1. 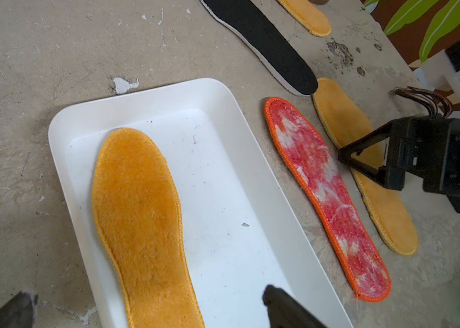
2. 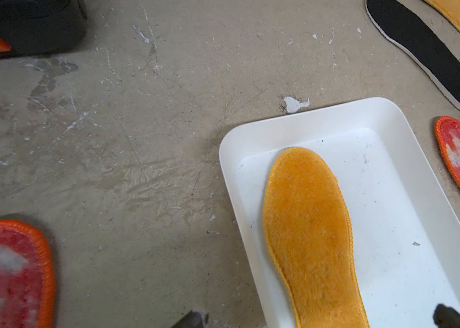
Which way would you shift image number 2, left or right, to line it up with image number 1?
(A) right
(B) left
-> B
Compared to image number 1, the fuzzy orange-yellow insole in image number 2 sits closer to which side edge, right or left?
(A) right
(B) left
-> A
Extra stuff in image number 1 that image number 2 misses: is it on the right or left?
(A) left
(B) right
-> B
